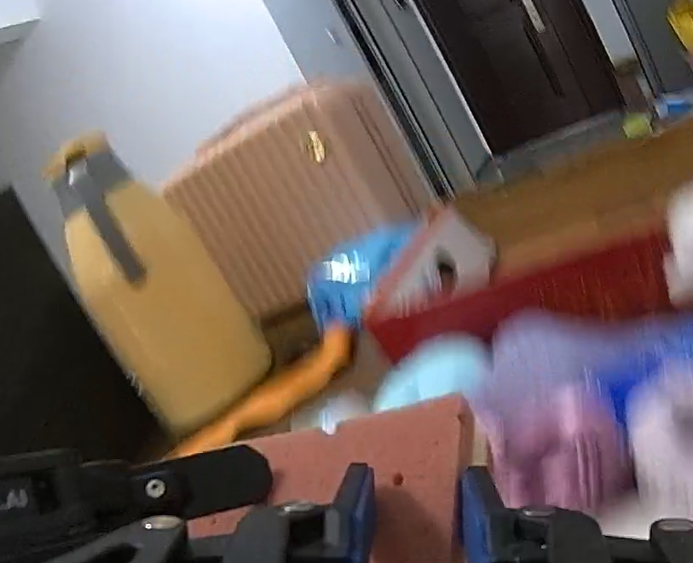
- So how far away from us is the point at x=153, y=109 in this picture?
- About 3.22 m
- Tell me how far into the scene the yellow jug at pixel x=151, y=297 sits, measured from the camera.
- About 0.59 m
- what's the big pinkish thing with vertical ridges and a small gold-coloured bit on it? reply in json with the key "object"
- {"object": "suitcase"}
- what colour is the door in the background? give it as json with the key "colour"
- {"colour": "dark brown"}
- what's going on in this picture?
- a tilted, blurry indoor view shows a dark gripper at a reddish block, with soft-looking colourful things, a yellow jug and a ribbed pink suitcase behind it.
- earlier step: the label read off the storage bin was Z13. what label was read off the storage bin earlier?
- the label read off the storage bin was Z13.
